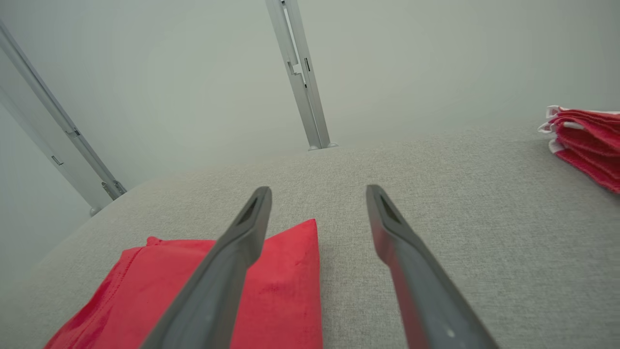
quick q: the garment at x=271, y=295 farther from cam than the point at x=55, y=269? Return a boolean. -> false
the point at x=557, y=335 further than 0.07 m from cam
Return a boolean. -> true
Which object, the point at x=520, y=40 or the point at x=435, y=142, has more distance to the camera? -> point at x=520, y=40
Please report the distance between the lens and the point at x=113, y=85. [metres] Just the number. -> 0.835
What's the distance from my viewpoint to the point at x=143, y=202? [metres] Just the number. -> 0.468
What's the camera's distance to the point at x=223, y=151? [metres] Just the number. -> 0.890
